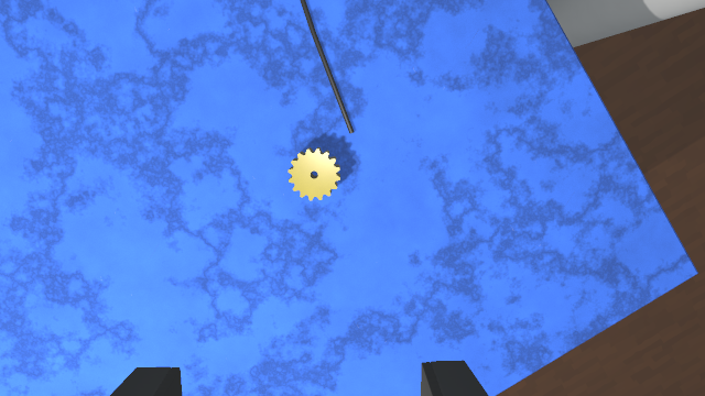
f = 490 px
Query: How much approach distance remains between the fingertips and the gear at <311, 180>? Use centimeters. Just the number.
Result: 26.9
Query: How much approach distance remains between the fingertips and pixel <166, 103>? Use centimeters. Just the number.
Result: 29.5
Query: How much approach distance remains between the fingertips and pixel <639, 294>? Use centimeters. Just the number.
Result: 28.8
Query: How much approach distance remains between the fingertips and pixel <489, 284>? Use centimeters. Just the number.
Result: 28.9
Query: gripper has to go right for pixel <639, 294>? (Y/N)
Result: Y
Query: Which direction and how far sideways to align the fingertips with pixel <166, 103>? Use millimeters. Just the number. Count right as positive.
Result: -131
